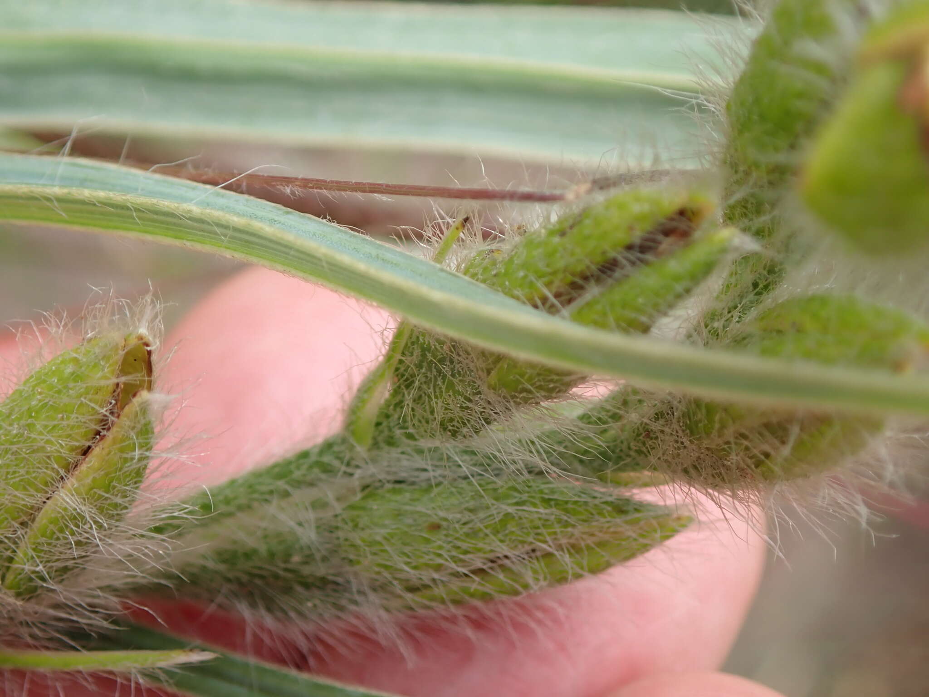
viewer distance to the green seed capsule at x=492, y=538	3.4 centimetres
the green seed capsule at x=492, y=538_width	0.4 centimetres
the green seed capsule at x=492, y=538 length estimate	1.1 centimetres
